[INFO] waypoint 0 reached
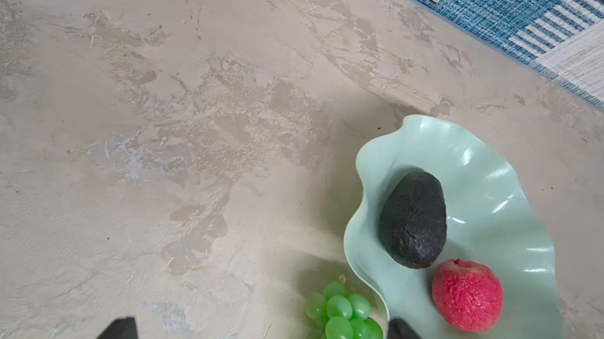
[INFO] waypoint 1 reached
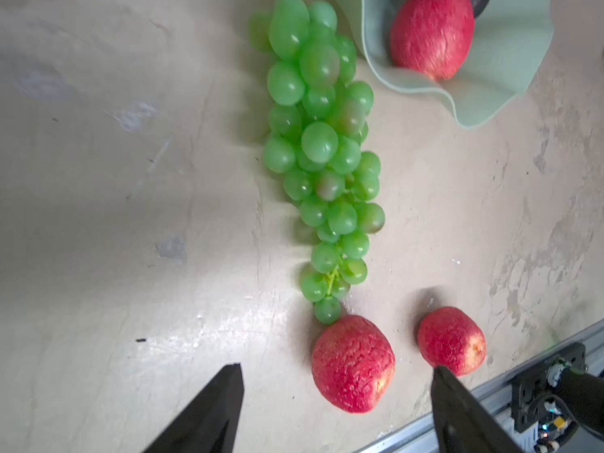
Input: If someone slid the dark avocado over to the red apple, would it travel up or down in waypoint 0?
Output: Down
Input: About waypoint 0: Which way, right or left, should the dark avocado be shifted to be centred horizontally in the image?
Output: Left
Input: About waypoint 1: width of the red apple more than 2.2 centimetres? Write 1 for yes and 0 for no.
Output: 1
